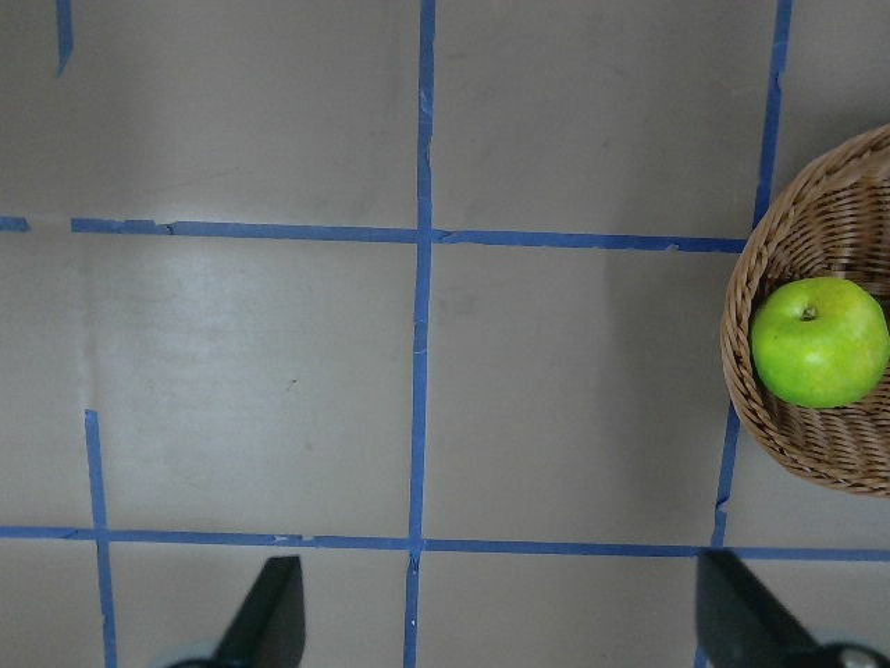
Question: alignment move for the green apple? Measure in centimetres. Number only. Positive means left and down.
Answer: -21.7, -2.6

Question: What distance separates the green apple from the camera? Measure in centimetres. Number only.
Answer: 39.8

